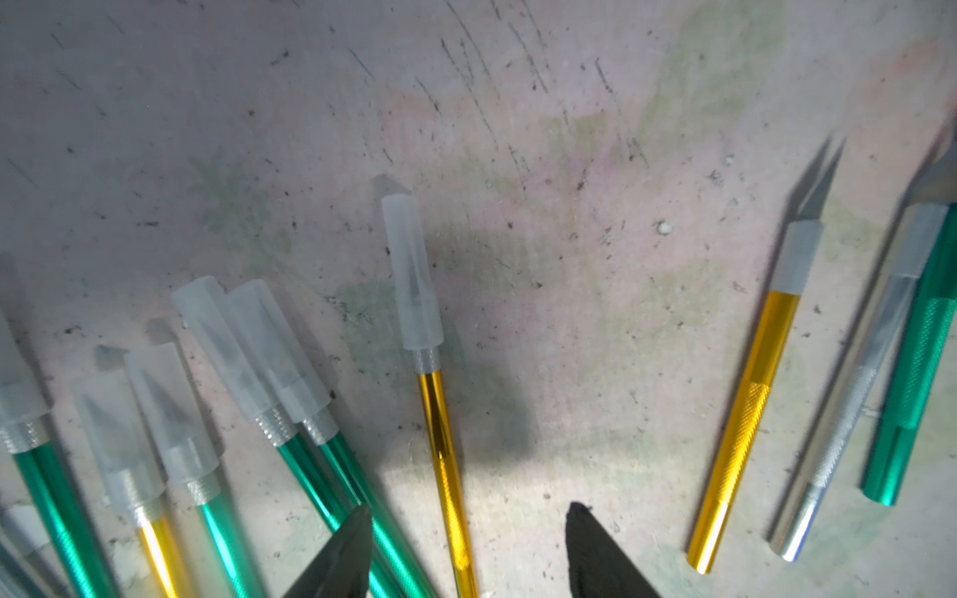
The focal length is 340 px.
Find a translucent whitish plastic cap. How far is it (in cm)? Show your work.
Pixel: (154, 366)
Edges: (147, 348), (196, 479)
Size in the image = sqrt((196 - 147)^2 + (479 - 348)^2) = 140 px
Actual size: about 4.0 cm
Depth = focal length * actual size / size in the image = 340 * 4.0 / 140 = 9.7 cm
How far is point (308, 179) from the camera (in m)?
0.094
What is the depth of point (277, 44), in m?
0.088
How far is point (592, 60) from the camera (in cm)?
9.1
